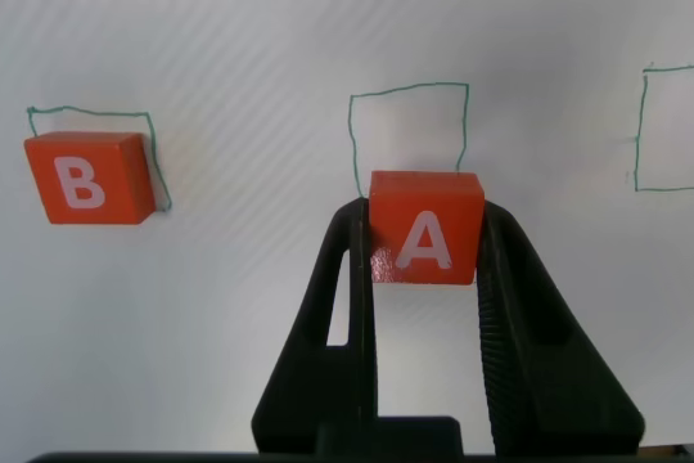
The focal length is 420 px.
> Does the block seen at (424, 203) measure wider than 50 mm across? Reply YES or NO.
NO
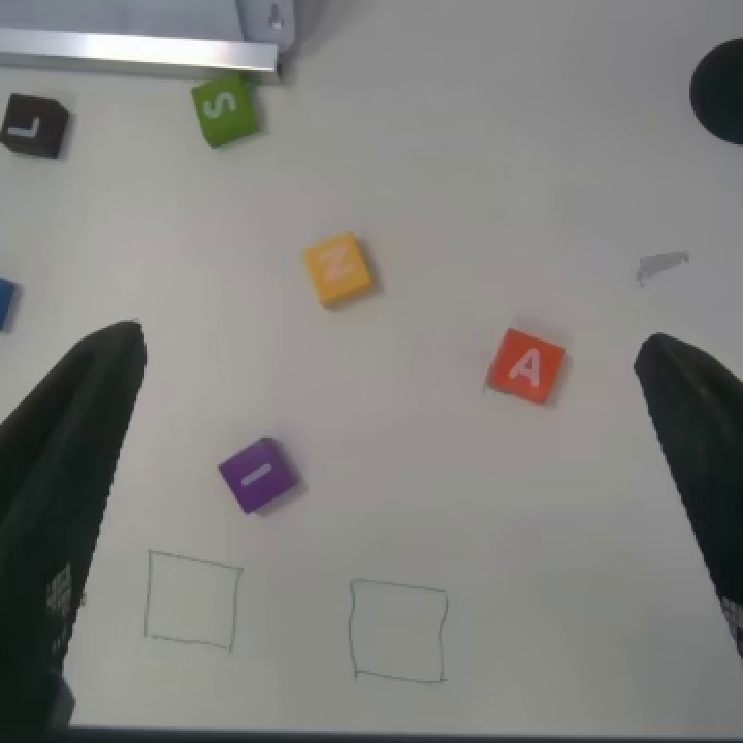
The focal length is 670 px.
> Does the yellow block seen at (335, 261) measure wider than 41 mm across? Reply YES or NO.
NO
